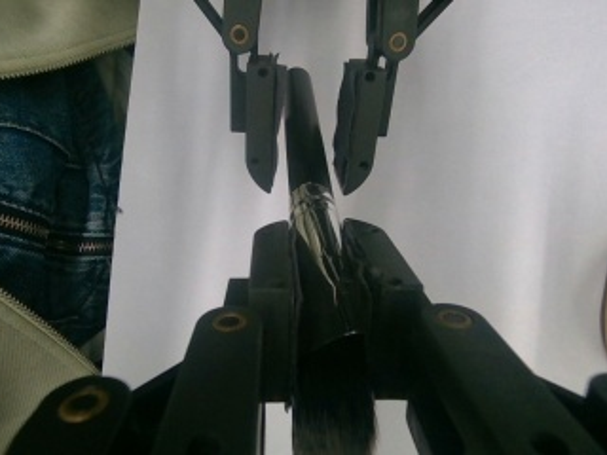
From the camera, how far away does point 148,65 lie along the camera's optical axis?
0.693 ft

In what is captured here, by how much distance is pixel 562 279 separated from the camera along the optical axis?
0.753 feet

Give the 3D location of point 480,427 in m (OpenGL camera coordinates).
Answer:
(0.021, -0.024, -0.051)

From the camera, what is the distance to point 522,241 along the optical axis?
0.228 metres

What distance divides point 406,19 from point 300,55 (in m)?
0.107

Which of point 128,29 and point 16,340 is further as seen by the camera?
point 128,29

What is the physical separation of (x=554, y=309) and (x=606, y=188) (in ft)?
0.235

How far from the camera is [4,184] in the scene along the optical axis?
0.627 ft

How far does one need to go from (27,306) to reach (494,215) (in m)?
0.258

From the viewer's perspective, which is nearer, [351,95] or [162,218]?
[351,95]

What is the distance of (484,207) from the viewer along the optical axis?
0.742 ft

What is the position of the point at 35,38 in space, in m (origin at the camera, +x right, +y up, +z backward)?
(-0.150, 0.106, -0.221)

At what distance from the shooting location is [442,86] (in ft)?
0.737

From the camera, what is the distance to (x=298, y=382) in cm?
7.4

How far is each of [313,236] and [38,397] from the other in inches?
9.12

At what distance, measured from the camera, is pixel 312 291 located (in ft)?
0.268

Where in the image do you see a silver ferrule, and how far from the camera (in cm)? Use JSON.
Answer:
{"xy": [315, 215], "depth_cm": 9.2}

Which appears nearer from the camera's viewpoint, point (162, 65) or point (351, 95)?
point (351, 95)
